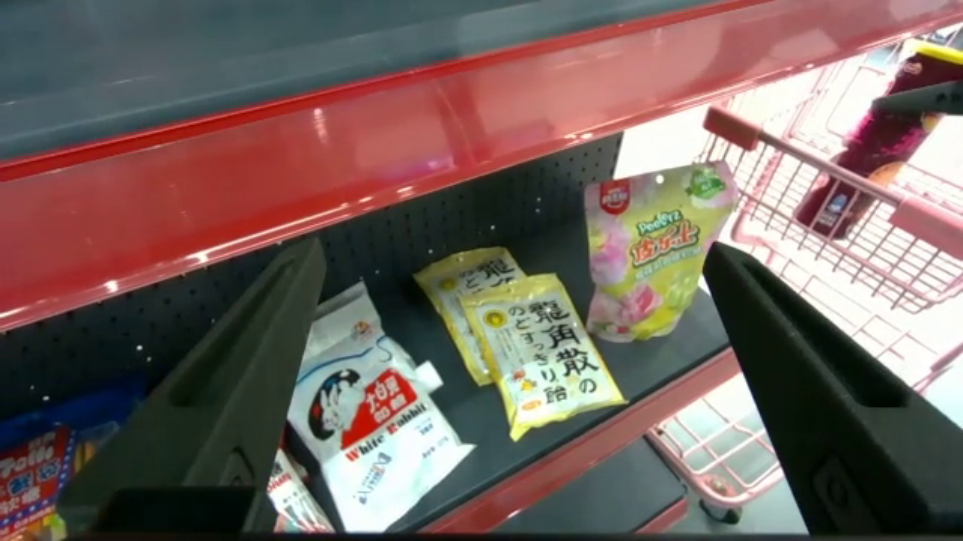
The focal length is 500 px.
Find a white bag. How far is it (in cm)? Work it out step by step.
Pixel: (369, 423)
Opposite edges: (306, 444), (418, 379)
Apparent size = sqrt((418 - 306)^2 + (444 - 379)^2) = 129 px
Real size ≈ 12.0 cm
Depth = focal length * real size / apparent size = 500 * 12.0 / 129 = 46.5 cm
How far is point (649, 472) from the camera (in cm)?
87.6
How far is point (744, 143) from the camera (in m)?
0.549
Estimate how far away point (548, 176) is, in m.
0.677
